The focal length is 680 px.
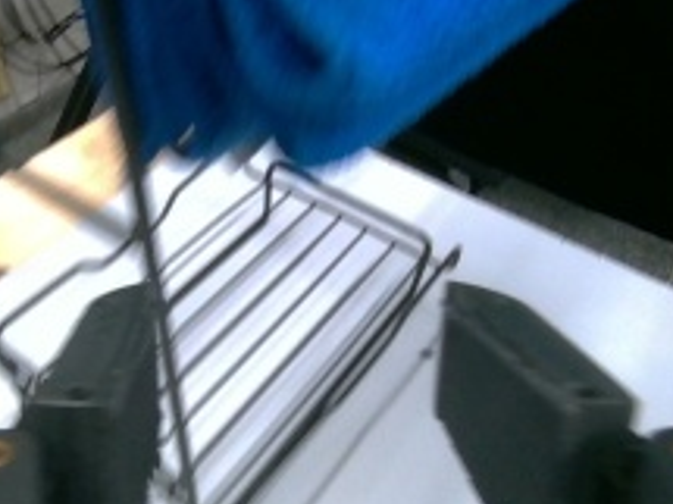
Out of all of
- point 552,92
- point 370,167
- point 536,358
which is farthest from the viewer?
point 552,92

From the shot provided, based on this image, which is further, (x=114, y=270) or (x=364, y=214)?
(x=364, y=214)

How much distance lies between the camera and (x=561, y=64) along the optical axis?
1.238m

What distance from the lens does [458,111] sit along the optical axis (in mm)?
1388

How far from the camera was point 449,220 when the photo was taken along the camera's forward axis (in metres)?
0.460

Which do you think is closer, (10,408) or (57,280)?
(10,408)

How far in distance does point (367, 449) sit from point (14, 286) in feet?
0.730

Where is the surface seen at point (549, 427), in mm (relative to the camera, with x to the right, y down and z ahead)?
(22, 19, 75)

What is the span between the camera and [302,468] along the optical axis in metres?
0.321

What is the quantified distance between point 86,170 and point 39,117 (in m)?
1.157

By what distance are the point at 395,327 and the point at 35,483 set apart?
13.19 inches

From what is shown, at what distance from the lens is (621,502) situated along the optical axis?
0.073 metres

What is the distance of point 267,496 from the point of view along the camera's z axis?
308mm

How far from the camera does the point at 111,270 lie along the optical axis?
39.5 cm

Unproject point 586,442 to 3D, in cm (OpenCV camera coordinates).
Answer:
(2.5, 2.0, 7.3)

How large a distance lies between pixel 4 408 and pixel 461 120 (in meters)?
1.199

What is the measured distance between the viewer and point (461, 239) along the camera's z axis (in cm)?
44.9

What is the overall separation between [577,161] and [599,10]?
27.2 cm

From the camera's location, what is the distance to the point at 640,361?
1.294 feet

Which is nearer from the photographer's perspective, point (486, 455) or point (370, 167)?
point (486, 455)

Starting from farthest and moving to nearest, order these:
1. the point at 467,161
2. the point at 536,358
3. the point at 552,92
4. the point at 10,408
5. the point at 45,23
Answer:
1. the point at 45,23
2. the point at 467,161
3. the point at 552,92
4. the point at 10,408
5. the point at 536,358

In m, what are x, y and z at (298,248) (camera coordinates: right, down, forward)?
(-0.025, -0.002, 0.423)

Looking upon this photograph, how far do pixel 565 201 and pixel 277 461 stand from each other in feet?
3.869
